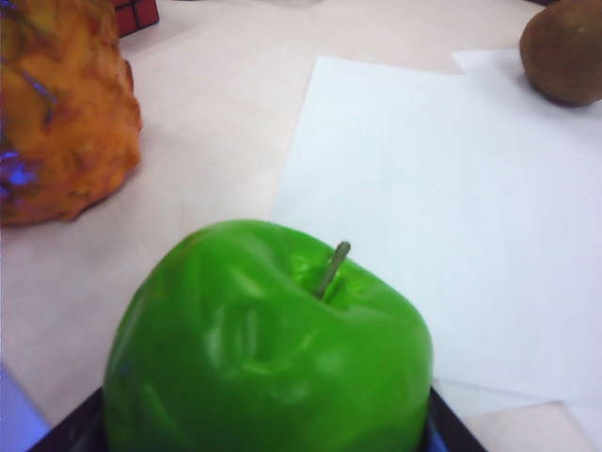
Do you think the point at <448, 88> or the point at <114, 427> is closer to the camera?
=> The point at <114, 427>.
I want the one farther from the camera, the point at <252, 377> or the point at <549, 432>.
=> The point at <549, 432>.
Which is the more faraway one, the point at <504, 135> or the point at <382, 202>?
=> The point at <504, 135>.
